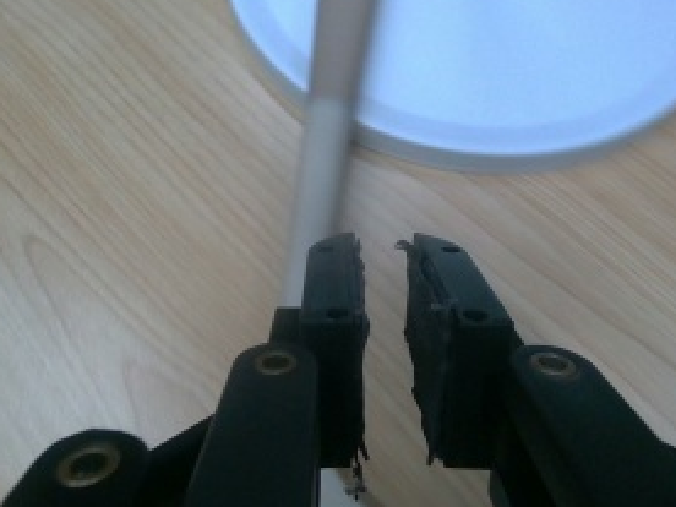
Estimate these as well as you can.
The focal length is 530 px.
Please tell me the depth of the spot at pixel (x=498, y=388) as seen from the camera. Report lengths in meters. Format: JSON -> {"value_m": 0.078}
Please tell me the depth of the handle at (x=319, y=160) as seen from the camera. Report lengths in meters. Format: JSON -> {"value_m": 0.182}
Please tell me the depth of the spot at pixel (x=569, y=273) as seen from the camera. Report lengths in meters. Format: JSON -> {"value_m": 0.179}
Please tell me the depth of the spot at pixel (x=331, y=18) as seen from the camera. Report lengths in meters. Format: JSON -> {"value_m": 0.203}
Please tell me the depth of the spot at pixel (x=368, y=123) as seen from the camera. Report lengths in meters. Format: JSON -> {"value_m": 0.188}
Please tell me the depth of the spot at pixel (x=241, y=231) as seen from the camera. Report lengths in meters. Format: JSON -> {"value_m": 0.184}
